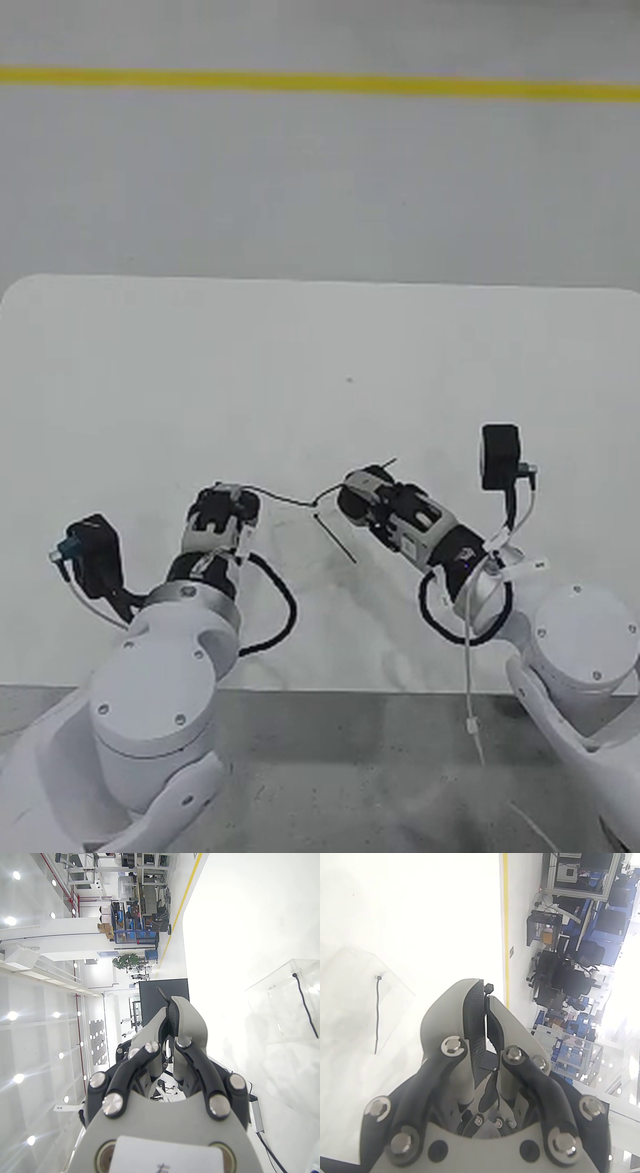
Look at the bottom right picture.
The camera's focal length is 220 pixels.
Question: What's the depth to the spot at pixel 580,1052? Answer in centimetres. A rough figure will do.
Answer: The spot at pixel 580,1052 sits about 665 centimetres away.

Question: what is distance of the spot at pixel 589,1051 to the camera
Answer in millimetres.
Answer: That's 6648 millimetres.

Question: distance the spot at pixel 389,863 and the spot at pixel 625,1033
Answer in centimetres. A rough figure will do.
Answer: 852 centimetres or so.

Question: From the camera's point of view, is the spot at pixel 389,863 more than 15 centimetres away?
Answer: Yes

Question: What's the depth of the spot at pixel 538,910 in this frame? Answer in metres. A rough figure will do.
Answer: It's about 3.03 metres away.

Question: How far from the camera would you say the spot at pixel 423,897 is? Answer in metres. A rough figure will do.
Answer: I'd say 0.32 metres.

